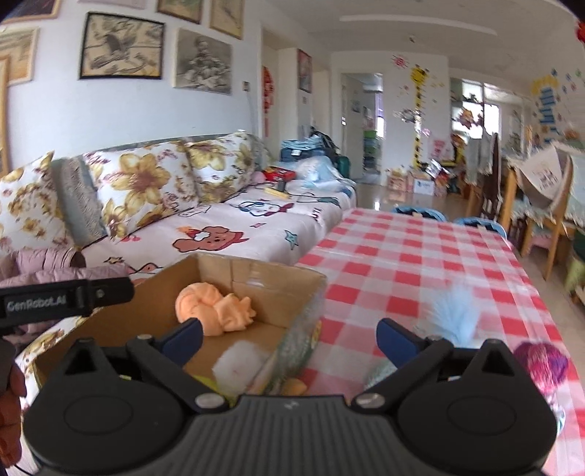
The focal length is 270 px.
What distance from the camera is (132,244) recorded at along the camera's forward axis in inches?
33.93

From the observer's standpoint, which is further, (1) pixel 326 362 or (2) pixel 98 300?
(1) pixel 326 362

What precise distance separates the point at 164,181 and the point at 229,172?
1.403ft

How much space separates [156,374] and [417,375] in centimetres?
7.2

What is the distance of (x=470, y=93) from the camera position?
3.340 metres

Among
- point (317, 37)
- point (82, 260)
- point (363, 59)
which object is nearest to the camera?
point (82, 260)

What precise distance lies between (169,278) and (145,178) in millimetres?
797

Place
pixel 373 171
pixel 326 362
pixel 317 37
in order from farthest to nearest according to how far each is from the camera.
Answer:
1. pixel 373 171
2. pixel 317 37
3. pixel 326 362

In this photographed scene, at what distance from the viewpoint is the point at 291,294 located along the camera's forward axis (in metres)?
0.351

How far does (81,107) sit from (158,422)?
1.375 m

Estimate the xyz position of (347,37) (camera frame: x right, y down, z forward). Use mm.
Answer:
(748, -2925, 2716)

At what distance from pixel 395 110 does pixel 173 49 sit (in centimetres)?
341.1

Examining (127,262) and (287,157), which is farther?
(287,157)

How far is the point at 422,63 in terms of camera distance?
296.6 cm

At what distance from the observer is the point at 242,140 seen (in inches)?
59.43

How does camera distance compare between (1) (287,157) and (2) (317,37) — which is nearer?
(1) (287,157)

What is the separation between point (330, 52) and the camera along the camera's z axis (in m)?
3.364

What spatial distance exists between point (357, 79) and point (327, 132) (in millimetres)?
1309

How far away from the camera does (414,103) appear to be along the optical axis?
3316mm

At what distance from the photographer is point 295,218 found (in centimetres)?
111.9

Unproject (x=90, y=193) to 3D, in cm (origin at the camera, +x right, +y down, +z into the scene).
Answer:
(-81.3, -25.2, 86.1)

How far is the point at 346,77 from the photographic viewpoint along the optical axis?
369.3 cm

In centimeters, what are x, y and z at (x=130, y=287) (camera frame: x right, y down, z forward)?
(-11.1, 2.2, 16.3)
